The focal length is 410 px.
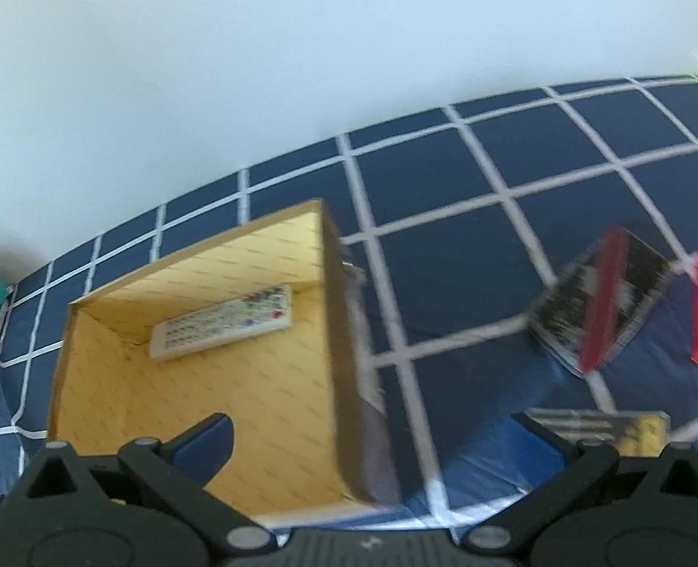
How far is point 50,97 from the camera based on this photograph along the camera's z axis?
0.43 metres

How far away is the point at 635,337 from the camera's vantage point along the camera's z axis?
0.961 ft

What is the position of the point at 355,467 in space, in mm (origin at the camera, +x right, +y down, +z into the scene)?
(3, 109, 229)

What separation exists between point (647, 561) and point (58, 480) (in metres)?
0.11

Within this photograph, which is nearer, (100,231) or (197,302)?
(197,302)

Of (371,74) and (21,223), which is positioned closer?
(371,74)

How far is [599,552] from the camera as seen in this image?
0.138 feet

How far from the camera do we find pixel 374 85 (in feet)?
1.67

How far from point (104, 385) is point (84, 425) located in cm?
6.2

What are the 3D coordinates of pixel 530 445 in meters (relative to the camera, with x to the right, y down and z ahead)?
(0.050, 0.044, 0.099)

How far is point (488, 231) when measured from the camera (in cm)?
39.9

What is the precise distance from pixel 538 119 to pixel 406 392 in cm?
39.0

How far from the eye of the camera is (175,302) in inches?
16.48

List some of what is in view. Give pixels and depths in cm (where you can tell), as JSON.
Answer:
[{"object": "white remote control", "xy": [222, 329], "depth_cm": 40.5}, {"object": "open cardboard box", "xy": [340, 337], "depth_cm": 27.8}, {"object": "clear case", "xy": [600, 428]}]

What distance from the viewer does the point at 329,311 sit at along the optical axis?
0.28m

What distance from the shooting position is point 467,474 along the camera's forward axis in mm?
286

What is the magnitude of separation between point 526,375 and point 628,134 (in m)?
0.36

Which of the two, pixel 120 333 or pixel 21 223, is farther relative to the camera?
pixel 21 223
